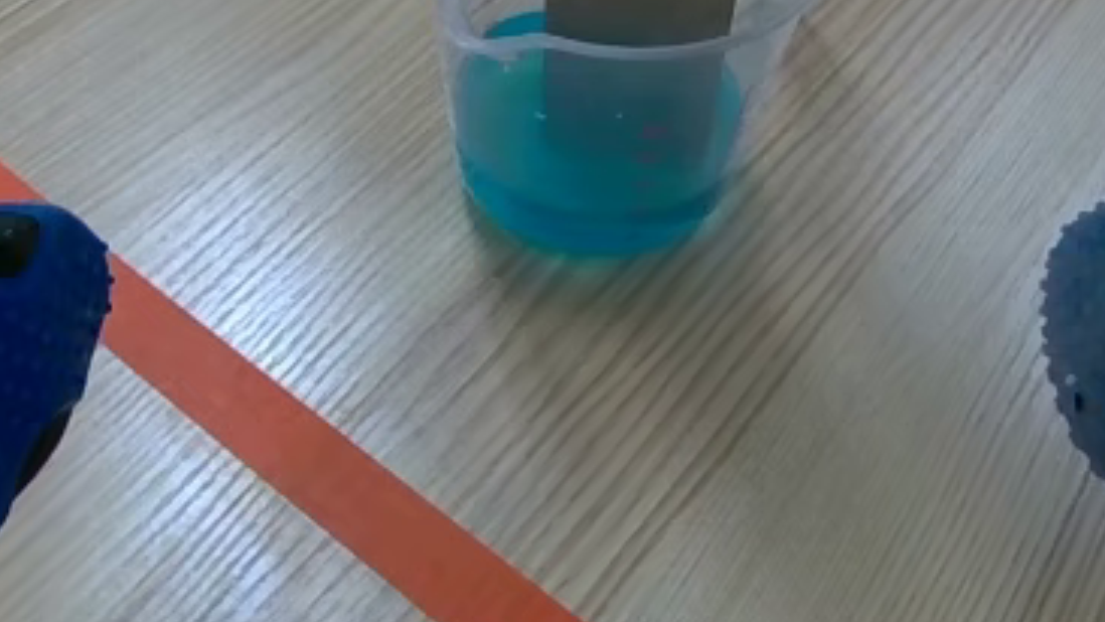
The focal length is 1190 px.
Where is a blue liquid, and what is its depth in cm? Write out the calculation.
Location: (599, 158)
Edge pixels: (460, 149), (729, 160)
Apparent size = √((729 - 460)² + (160 - 149)²) = 269 px
Real size ≈ 6.7 cm
Depth = focal length · real size / apparent size = 1190 · 6.7 / 269 = 29.6 cm
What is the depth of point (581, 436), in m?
0.28
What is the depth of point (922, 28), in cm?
36.9
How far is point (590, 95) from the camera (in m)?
0.26
